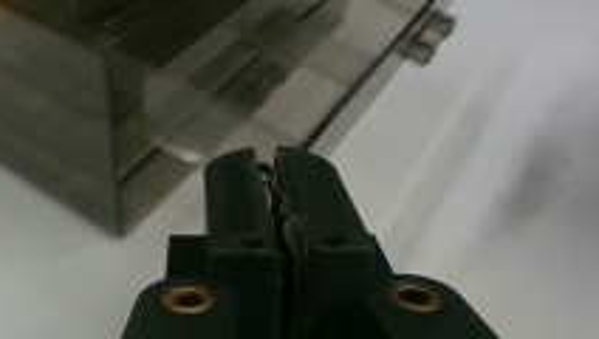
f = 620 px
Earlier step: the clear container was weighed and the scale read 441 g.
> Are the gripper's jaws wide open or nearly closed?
The gripper's jaws are nearly closed, with only a narrow gap between them.
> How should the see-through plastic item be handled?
Hold it gently by its edges and avoid squeezing hard, so the clear plastic doesn't crack or scratch.
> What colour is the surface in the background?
White or pale grey
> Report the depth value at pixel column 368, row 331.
7.4 centimeters
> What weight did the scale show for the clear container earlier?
The scale showed 441 g.
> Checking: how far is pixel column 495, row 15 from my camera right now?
46.4 centimeters
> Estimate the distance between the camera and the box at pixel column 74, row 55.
20.9 centimeters
